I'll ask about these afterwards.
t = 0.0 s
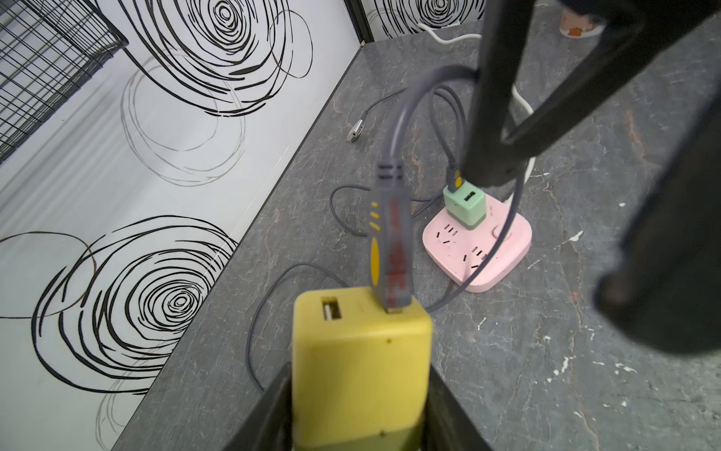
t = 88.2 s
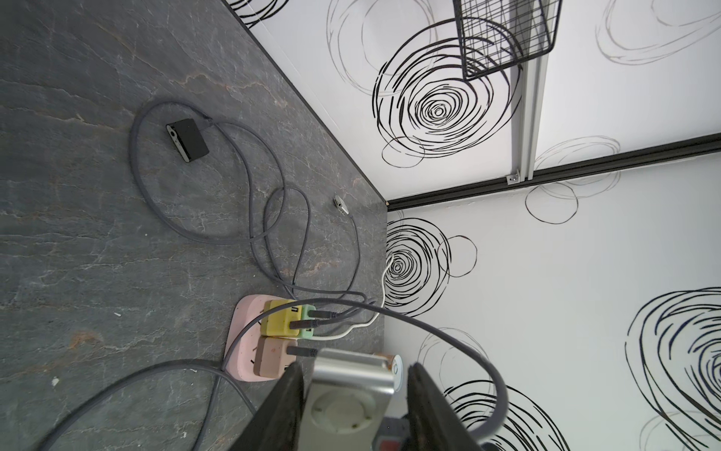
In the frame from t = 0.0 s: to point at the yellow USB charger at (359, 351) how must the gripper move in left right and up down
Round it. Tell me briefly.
That's 0 in right and 1 in up.
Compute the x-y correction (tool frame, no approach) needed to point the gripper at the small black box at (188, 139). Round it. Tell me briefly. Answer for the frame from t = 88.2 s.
I'd say 8 in left and 2 in up.
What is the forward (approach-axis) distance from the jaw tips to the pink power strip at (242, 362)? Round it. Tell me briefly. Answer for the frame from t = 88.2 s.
5 in from the fingertips.
